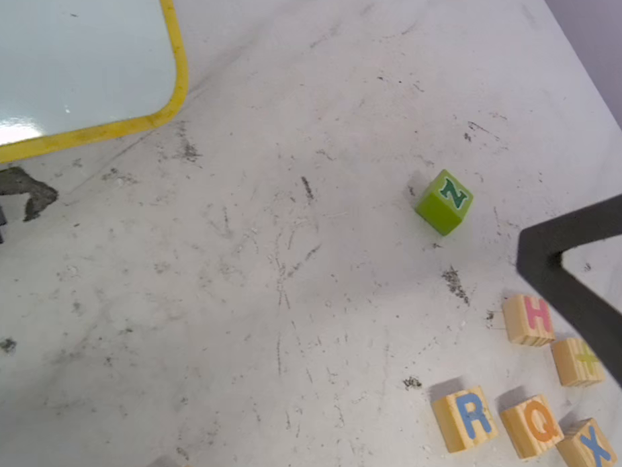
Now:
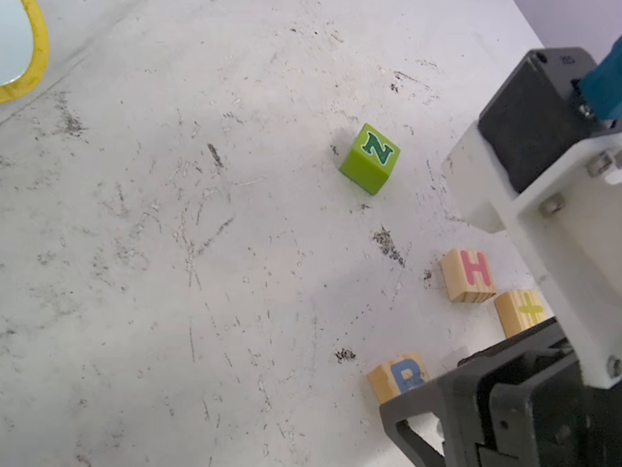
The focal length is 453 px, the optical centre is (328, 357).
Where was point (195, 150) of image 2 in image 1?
[290, 182]
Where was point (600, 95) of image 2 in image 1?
moved
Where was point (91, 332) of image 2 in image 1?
[195, 337]
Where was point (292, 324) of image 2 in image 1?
[366, 349]
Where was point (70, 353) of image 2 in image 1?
[176, 355]
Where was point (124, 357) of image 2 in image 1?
[221, 363]
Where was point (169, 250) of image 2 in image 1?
[264, 270]
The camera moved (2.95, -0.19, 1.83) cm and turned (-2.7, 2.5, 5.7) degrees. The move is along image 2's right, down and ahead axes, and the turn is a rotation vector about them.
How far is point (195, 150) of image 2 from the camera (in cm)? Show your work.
Match in image 1: (290, 182)
Lens distortion: small, but non-square pixels can throw off triangulation
Depth by eye ≈ 25.9 cm
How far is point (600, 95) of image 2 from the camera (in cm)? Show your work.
Match in image 1: it moved, so can't triangulate
Depth by eye ≈ 12.6 cm
